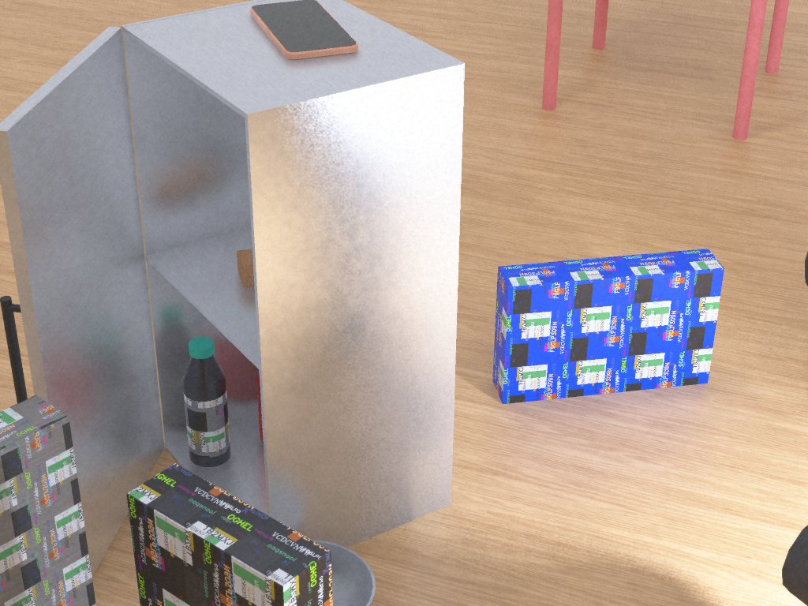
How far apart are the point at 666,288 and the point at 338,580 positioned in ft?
1.954

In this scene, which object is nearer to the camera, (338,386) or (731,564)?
(338,386)

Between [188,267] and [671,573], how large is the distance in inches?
25.61

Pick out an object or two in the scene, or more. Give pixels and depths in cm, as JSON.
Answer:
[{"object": "bottle", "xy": [206, 405], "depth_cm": 164.0}, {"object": "box", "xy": [605, 324], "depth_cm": 178.3}]

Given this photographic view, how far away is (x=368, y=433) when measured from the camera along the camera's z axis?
1504mm

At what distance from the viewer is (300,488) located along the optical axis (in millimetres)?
1482

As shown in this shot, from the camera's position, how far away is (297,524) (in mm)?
1503

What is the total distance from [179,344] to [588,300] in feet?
1.725

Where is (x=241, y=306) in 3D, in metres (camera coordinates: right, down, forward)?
(-0.177, 0.004, 1.483)

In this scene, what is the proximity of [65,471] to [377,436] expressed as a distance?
1.212 feet

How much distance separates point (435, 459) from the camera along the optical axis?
1.585 m

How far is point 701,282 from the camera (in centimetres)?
177.7

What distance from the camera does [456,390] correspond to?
1.847 metres

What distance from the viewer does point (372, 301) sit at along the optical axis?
142.1 cm

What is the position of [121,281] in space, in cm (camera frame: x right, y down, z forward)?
(-31.6, -2.4, 151.8)

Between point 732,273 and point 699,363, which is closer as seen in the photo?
point 699,363

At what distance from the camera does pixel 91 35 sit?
10.055 feet

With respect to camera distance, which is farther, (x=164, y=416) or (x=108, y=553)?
(x=164, y=416)
